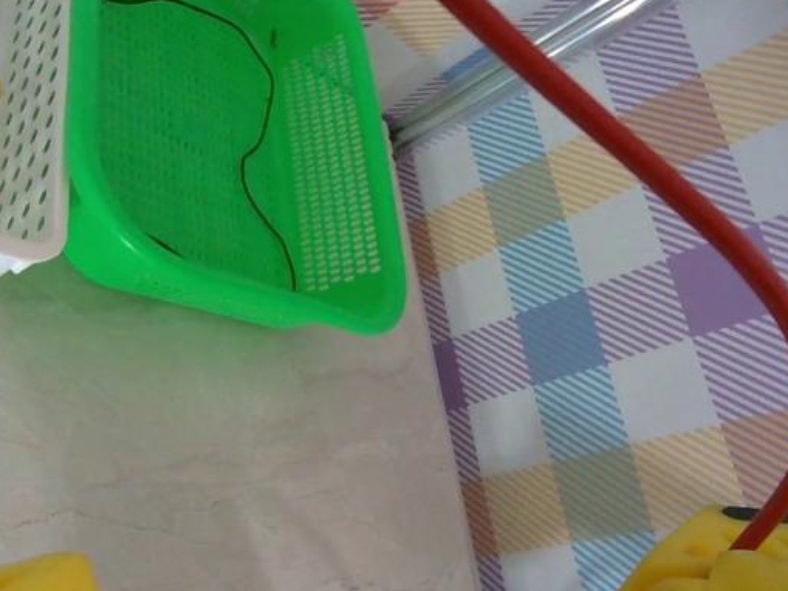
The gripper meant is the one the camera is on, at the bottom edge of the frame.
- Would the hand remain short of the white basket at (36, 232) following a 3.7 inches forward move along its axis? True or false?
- True.
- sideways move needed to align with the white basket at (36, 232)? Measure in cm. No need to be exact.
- 17 centimetres to the left.
